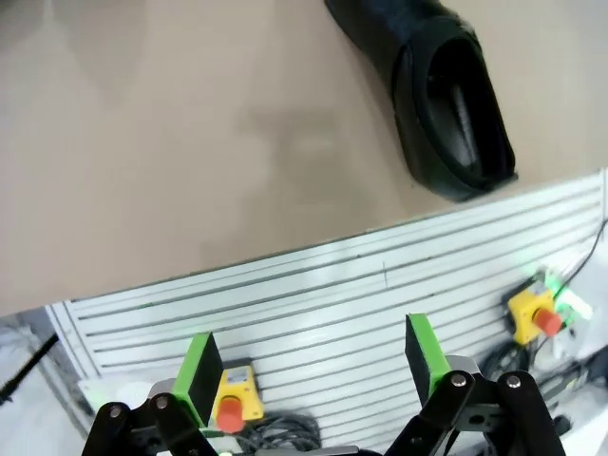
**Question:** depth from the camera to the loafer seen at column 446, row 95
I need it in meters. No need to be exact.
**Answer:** Estimated at 0.24 meters.

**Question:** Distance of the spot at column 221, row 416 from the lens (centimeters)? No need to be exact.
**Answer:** About 40 centimeters.

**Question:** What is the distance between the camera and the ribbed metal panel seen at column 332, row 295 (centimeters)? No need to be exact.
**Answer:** 47 centimeters or so.

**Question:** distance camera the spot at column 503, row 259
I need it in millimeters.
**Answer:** 491 millimeters from the camera.

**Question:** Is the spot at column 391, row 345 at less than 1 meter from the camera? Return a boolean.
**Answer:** true

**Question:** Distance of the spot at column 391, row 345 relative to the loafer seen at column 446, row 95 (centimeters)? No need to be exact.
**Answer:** Best guess: 39 centimeters.

